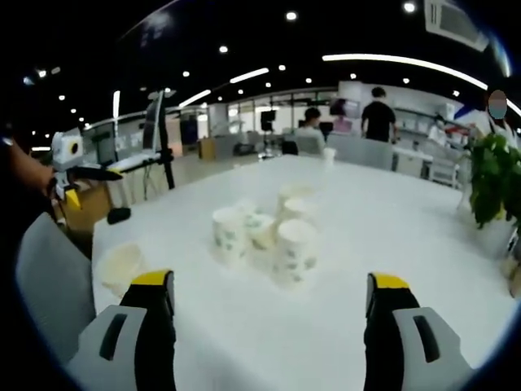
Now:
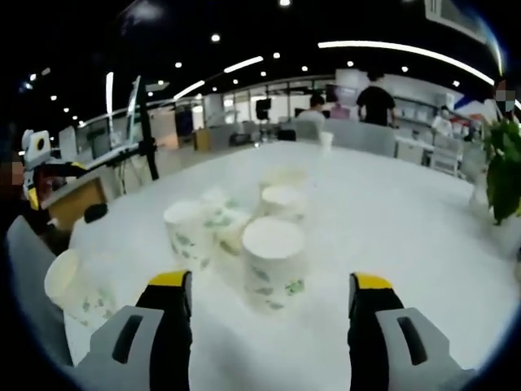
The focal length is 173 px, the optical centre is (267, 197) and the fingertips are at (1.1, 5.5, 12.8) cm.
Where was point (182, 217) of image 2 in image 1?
[227, 219]
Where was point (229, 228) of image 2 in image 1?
[259, 229]
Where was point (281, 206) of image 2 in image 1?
[301, 213]
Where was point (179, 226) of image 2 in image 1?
[225, 225]
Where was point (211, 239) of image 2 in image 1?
[246, 237]
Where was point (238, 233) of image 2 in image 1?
[266, 233]
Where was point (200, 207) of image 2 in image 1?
[238, 212]
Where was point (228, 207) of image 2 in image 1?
[256, 213]
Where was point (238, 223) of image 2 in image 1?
[265, 225]
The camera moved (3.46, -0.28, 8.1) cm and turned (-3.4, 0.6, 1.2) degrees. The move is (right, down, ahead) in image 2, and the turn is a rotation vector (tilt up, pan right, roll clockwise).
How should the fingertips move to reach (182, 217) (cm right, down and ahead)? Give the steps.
Same point in image 1: (227, 219)
Lens distortion: too large to triangulate
Depth by eye ≈ 16.7 cm
Right of the camera ≈ -8.9 cm
Down from the camera ≈ 2.2 cm
Offset = (right, down, depth) - fingertips = (-8.9, 2.2, 16.7) - (1.1, 5.5, 12.8) = (-10.0, -3.3, 3.9) cm
Is that point where the fingertips would close? no
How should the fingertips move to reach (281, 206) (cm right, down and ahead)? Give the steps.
Same point in image 1: (301, 213)
Lens distortion: small
With the camera's turn undone = (301, 213) rotated by (3.4, -0.6, -1.2) degrees = (299, 202)
Shift in x = 299 - 281 = 18 px
Pixels from centre = 299 - 267 = 32 px
Depth = (focal length · move right - pixels from centre · move ahead) / shift = (173 · 3.46 - 32 · 8.1) / 18 = (598.58 - 259.2) / 18 = 339.38 / 18 = 18.9 cm
Right of the camera = (x - centre x) · depth / focal length = (281 - 267) · 18.9 / 173 = 1.5 cm
Down from the camera = (y - centre y) · depth / focal length = (206 - 197) · 18.9 / 173 = 1.0 cm
Offset = (right, down, depth) - fingertips = (1.5, 1.0, 18.9) - (1.1, 5.5, 12.8) = (0.4, -4.5, 6.1) cm
Is that point where the fingertips would close? no
